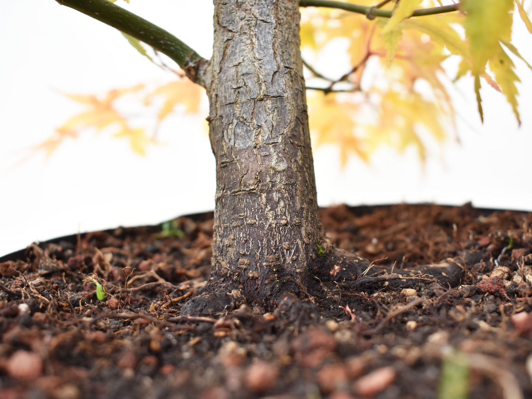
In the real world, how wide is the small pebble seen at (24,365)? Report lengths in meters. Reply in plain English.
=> The width across the small pebble seen at (24,365) works out to 0.011 m.
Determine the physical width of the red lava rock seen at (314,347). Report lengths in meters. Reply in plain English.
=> The estimated width of the red lava rock seen at (314,347) is 0.011 m.
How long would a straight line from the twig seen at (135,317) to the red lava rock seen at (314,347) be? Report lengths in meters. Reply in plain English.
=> The twig seen at (135,317) and the red lava rock seen at (314,347) sit about 0.074 m from each other.
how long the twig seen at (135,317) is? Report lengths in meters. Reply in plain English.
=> The span of the twig seen at (135,317) along its longest direction is 0.050 m.
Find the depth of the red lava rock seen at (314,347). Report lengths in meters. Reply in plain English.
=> The distance between the lens and the red lava rock seen at (314,347) is 0.157 m.
